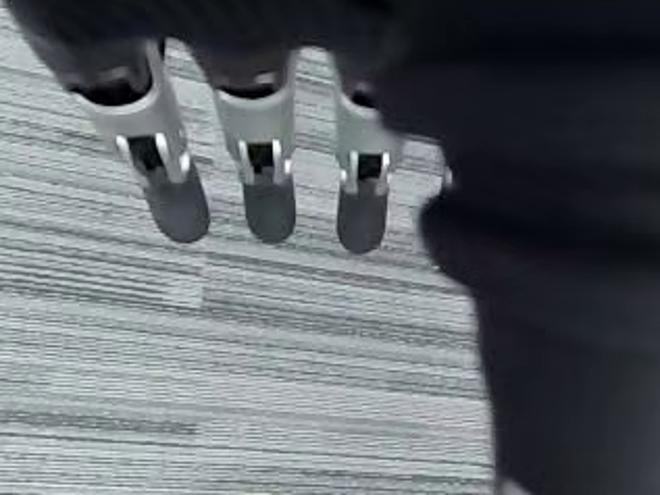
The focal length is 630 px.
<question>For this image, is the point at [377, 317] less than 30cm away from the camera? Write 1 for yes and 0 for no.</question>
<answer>0</answer>
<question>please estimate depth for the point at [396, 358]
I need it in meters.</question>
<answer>0.66</answer>
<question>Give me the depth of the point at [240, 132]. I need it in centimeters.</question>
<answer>16</answer>
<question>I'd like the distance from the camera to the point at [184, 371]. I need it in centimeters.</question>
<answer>61</answer>
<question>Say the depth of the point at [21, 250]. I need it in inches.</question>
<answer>24</answer>
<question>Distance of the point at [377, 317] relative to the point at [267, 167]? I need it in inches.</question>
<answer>20</answer>
